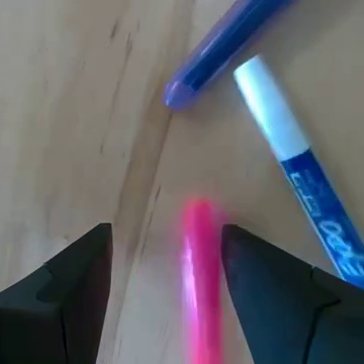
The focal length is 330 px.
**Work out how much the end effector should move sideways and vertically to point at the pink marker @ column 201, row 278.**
1.0 cm to the right, then 1.4 cm down.

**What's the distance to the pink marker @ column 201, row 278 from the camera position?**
Around 11.5 cm.

